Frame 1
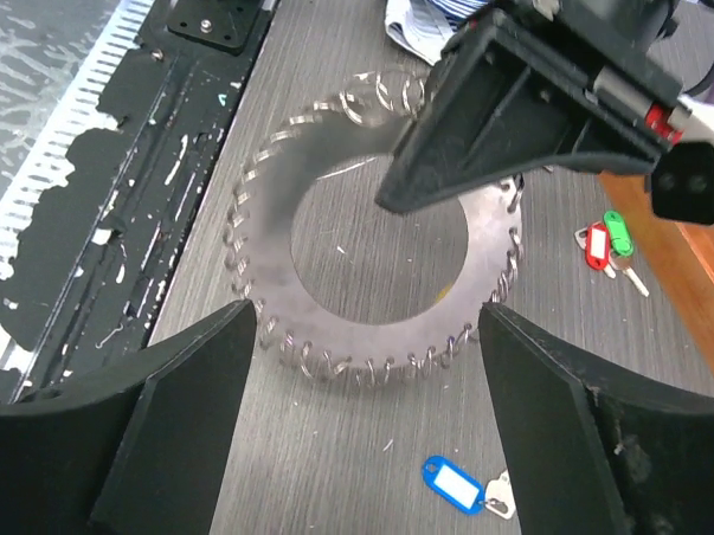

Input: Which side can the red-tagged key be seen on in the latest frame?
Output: right
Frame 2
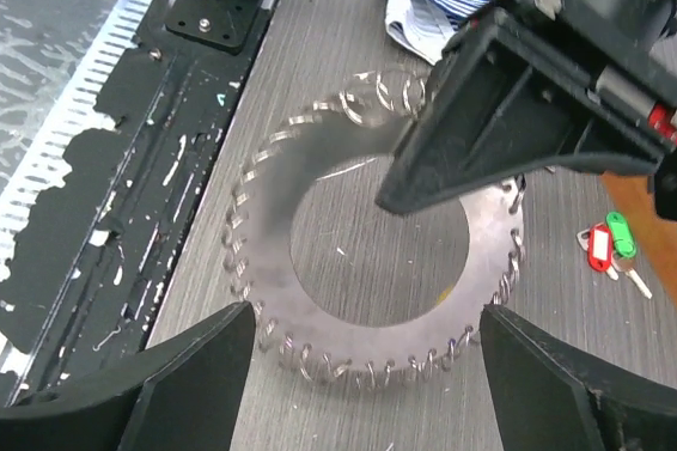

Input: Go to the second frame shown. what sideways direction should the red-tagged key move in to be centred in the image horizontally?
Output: left
